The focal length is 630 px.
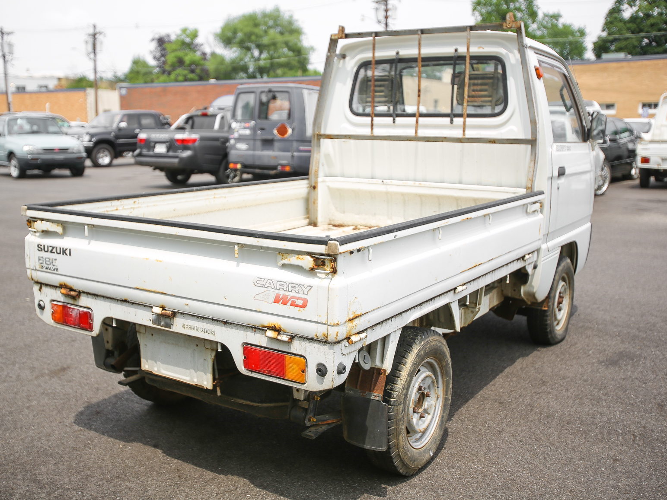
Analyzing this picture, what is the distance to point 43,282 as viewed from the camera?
3.38 m

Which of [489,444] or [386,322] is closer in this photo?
[386,322]

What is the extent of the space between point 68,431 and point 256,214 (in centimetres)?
200

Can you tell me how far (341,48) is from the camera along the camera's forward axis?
5.18m

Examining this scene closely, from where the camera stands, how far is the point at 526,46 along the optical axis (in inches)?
176

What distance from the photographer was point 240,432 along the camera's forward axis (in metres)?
3.75

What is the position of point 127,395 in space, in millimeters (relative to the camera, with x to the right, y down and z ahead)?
(-1401, 987, 4231)

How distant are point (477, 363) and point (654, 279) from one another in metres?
3.64

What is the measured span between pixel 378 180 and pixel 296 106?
855 centimetres

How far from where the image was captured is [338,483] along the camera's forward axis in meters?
3.16

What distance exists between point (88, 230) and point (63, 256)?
217mm

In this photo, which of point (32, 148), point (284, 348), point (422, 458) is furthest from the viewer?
point (32, 148)

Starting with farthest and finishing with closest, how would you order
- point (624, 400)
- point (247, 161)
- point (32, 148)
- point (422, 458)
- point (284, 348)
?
point (32, 148) → point (247, 161) → point (624, 400) → point (422, 458) → point (284, 348)

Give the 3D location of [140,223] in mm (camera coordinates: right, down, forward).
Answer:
(-913, -127, 2953)

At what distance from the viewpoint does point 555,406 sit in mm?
4115

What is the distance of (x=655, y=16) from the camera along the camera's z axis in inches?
2311

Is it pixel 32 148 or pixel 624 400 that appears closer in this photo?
pixel 624 400

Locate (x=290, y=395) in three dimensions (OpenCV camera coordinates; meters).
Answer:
(-0.21, 0.70, 3.03)

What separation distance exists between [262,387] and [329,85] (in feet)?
9.78

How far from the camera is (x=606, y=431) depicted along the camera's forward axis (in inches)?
148

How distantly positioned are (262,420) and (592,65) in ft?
127

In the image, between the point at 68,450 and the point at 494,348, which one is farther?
the point at 494,348

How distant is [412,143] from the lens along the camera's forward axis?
4932mm
